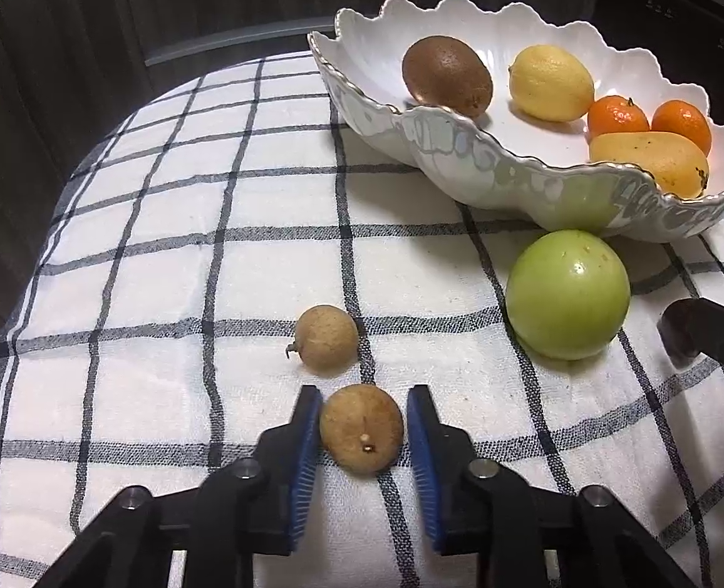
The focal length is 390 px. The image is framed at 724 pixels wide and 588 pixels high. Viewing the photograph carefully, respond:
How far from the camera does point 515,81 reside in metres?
0.216

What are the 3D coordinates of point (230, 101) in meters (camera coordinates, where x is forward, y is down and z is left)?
(0.278, -0.160, 0.109)

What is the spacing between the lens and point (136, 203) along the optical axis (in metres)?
0.200

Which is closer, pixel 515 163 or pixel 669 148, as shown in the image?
pixel 515 163

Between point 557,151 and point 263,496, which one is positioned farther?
point 557,151

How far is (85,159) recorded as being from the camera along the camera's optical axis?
24.6cm

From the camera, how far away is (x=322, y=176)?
0.674 ft

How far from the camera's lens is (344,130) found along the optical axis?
0.238 meters

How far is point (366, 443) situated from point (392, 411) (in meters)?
0.012

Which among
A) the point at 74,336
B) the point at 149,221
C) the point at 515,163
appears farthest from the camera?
the point at 149,221

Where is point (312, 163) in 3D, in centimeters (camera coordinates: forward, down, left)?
(21.4, -7.6, 2.9)

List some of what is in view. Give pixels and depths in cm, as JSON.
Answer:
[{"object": "apple", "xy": [567, 303], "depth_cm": 11.1}]

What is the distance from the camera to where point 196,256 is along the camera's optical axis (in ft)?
0.561

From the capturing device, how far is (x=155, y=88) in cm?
68.7

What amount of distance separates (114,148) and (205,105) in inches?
3.34

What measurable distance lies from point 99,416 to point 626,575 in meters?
0.172

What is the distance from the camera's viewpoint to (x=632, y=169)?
3.68 inches

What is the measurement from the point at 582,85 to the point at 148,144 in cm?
31.0
